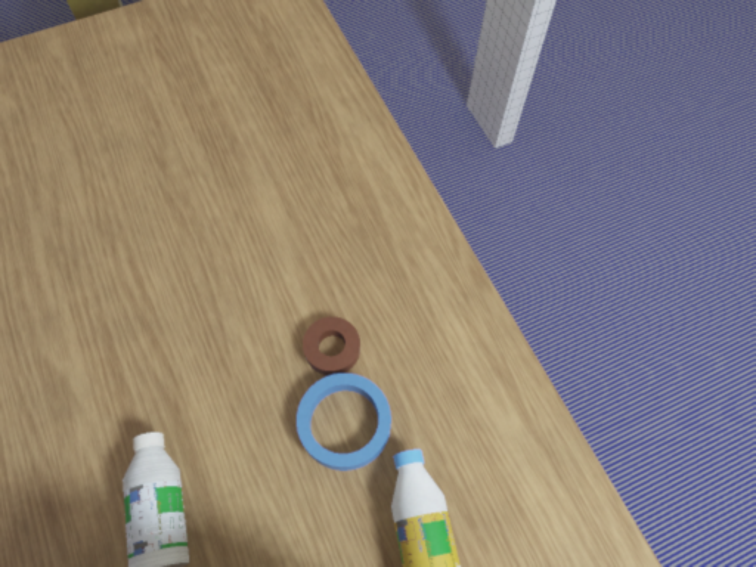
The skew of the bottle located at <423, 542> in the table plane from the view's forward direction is 12°.
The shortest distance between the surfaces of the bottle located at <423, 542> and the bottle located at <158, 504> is 0.21 meters.
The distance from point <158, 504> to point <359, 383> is 0.24 meters.
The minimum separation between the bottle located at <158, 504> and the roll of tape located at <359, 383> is 0.13 meters.
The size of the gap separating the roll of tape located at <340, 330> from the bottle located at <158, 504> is 0.17 meters.
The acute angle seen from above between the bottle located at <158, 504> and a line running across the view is 76°.
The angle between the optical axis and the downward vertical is 26°.
